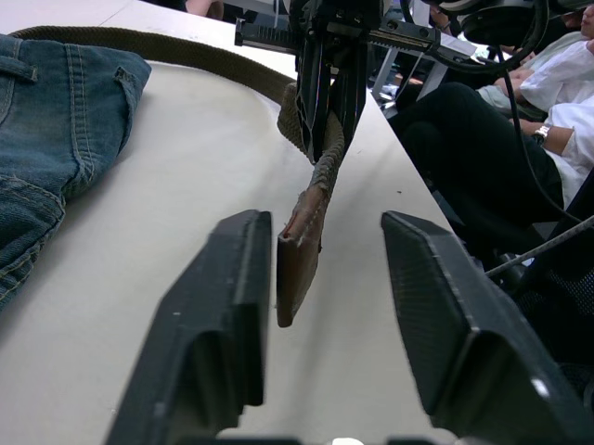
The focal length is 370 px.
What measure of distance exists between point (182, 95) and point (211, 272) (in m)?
0.317

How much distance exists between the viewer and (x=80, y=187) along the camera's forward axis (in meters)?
0.208

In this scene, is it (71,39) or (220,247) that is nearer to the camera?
(220,247)

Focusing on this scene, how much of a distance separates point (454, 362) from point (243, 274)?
3.9cm

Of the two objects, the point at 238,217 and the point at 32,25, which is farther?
the point at 32,25

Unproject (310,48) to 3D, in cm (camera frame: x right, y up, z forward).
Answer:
(0.9, 9.4, 19.8)

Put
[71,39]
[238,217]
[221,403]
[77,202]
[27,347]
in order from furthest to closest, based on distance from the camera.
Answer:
[71,39], [77,202], [27,347], [238,217], [221,403]

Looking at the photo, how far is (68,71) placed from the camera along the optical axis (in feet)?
0.932

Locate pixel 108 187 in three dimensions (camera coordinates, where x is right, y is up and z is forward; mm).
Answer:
(-117, 21, 229)

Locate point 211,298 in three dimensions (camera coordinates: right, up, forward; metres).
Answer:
(-0.014, -0.013, 0.061)

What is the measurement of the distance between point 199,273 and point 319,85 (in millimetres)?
157

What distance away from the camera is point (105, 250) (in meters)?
0.195

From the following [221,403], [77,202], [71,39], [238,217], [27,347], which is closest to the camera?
[221,403]

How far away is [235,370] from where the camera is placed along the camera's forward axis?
0.206 feet

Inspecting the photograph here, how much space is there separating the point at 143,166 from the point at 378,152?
21.7cm

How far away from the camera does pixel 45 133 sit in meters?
0.245

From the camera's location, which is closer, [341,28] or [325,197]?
[325,197]

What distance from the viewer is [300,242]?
90 mm

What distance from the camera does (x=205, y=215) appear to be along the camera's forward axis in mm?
234

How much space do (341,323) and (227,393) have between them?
140mm

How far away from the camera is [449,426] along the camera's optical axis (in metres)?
0.068

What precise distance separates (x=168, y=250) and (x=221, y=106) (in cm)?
18.8

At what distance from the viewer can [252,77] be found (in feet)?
1.267
